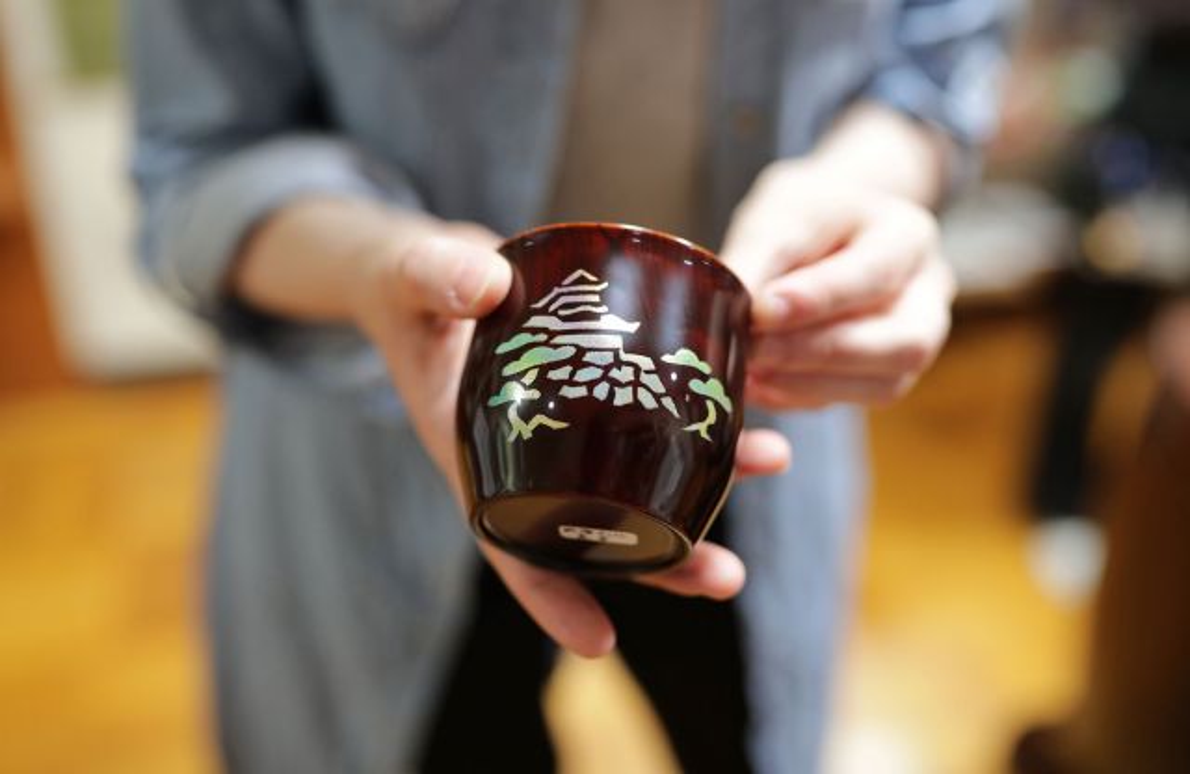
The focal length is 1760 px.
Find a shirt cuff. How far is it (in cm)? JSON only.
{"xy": [246, 201], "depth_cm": 60.3}
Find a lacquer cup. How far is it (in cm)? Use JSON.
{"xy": [603, 399], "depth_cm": 46.3}
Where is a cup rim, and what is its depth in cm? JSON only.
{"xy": [636, 229], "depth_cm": 47.8}
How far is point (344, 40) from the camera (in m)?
0.610
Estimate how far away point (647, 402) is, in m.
0.465
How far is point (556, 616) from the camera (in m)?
0.494
